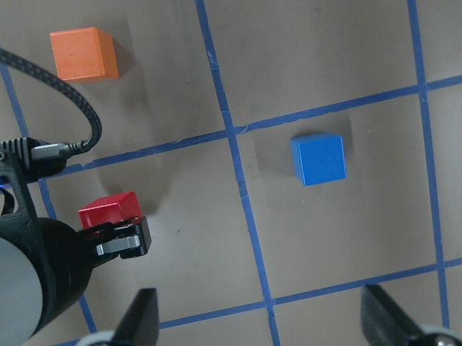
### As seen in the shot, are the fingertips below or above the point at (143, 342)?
In the shot, the fingertips are above the point at (143, 342).

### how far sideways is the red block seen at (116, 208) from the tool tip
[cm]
About 13.7 cm to the left, I think.

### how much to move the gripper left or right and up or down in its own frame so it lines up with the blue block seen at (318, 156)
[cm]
It's 8.2 cm to the right and 5.2 cm up in the gripper's frame.

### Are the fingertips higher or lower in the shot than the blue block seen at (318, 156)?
The fingertips are lower in the shot.

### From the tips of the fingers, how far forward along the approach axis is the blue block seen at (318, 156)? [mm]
215 mm forward.

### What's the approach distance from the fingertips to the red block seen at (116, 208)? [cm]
Approximately 20.1 cm.

